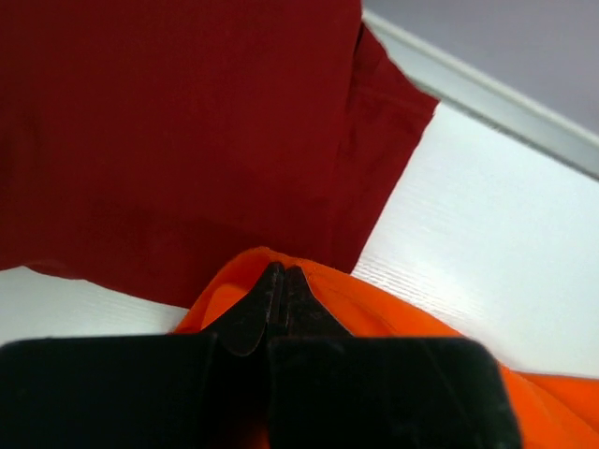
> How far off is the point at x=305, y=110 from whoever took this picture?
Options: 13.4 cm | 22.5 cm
22.5 cm
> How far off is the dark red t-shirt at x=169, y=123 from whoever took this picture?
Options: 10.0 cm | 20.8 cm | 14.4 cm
20.8 cm
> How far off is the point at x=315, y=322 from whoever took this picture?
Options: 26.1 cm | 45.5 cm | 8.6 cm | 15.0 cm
8.6 cm
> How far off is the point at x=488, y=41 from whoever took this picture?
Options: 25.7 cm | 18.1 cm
25.7 cm
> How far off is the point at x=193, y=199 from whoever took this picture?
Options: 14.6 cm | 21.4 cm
21.4 cm
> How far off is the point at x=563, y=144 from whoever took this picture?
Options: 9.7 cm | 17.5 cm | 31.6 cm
31.6 cm
